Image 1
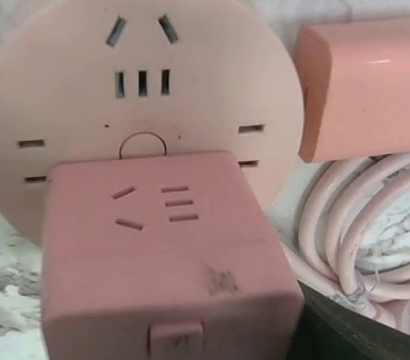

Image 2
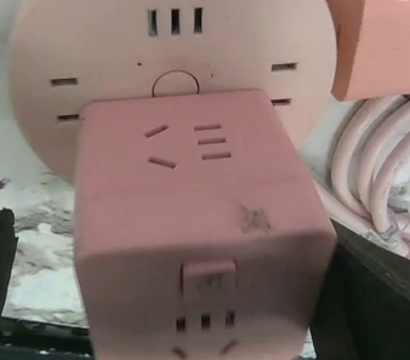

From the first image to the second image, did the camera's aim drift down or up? down
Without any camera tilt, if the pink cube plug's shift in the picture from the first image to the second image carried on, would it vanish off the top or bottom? top
